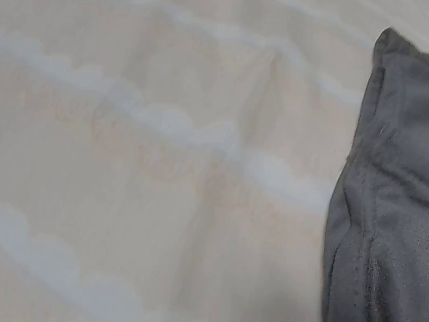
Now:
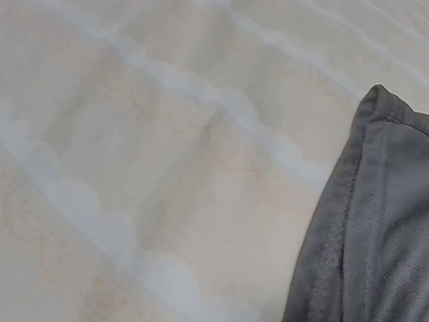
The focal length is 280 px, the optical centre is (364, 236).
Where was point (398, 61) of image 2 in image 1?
[392, 18]
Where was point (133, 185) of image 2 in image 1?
[219, 104]
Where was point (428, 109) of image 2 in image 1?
[425, 50]
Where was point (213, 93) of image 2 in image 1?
[262, 41]
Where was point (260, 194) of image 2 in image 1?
[320, 110]
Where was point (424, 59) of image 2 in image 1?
[412, 16]
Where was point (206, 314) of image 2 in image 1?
[301, 189]
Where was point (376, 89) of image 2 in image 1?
[386, 32]
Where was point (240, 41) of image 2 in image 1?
[268, 4]
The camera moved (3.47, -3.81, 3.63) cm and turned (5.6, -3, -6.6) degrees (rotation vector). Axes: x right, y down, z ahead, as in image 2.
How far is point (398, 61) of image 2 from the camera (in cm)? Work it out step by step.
Same point in image 1: (392, 18)
Lens distortion: too large to triangulate
Depth by eye: about 21.4 cm
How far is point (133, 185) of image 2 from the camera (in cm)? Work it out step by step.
Same point in image 1: (219, 104)
Lens distortion: too large to triangulate
Depth by eye: about 9.0 cm
